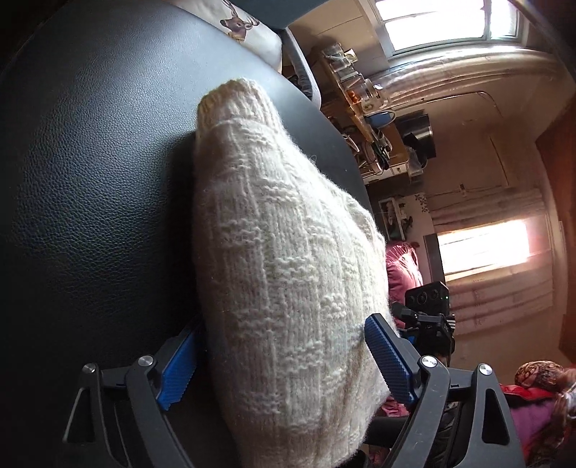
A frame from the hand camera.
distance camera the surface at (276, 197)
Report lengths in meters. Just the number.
0.10
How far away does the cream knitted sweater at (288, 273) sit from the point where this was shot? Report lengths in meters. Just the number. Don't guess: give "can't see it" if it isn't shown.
0.10
